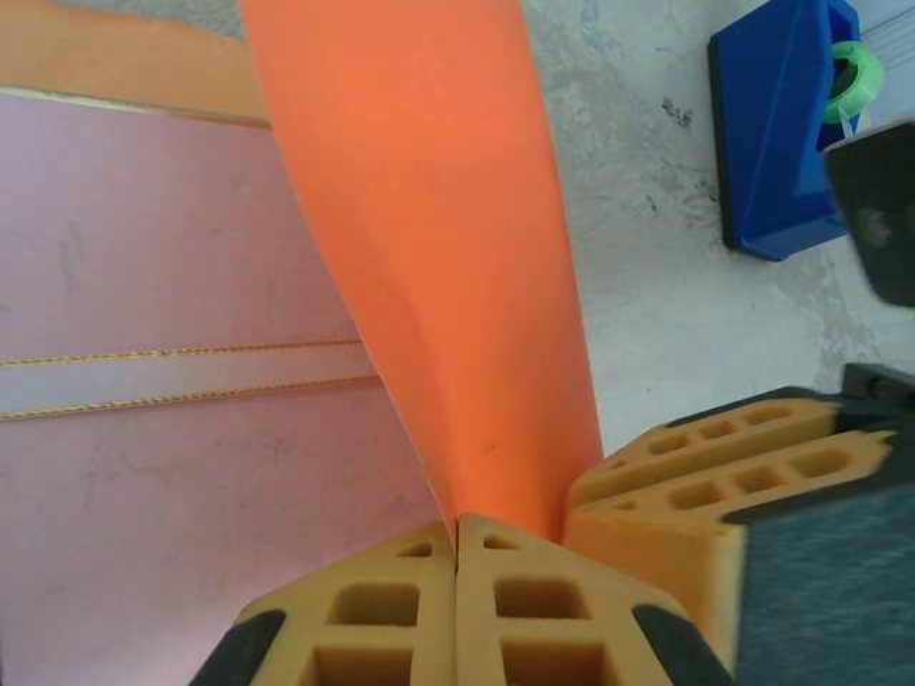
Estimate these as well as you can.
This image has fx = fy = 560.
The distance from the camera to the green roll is 32.1 centimeters.
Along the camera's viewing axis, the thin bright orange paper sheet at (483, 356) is 14.4 centimeters out.
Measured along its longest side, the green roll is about 4.0 centimeters.
